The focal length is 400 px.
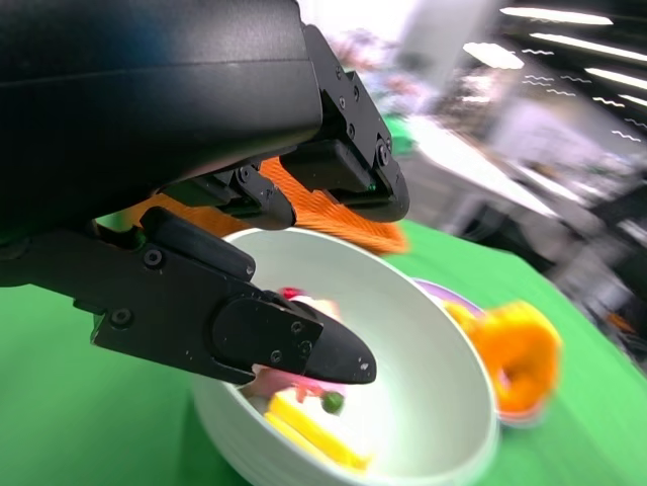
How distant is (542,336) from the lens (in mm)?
390

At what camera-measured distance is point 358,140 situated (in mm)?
142

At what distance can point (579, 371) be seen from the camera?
597 mm

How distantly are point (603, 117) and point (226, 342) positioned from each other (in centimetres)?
595.2

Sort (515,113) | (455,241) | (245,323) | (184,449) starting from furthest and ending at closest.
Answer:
(515,113)
(455,241)
(184,449)
(245,323)

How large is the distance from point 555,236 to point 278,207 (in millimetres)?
2009

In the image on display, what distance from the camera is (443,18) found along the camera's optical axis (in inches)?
57.42

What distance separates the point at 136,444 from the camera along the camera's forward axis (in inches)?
9.00

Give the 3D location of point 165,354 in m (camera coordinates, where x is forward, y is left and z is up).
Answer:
(0.103, 0.043, -0.029)

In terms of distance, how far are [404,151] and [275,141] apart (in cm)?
113.2

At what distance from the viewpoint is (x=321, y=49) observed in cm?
12.5

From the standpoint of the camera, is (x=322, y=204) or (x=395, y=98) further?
(x=395, y=98)

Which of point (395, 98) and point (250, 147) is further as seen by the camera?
point (395, 98)

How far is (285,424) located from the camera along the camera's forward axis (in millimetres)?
242

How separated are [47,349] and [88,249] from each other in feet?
0.703

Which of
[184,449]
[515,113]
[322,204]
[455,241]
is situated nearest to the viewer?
[184,449]

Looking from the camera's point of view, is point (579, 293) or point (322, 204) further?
point (579, 293)

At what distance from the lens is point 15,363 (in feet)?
0.761

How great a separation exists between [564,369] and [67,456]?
0.613m

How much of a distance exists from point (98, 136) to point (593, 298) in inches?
120.84

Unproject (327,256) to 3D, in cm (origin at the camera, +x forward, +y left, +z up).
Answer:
(33.9, 0.3, -1.1)

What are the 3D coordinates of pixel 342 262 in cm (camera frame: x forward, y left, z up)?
(34.4, -1.0, -1.6)

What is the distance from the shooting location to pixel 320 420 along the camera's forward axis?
9.81 inches
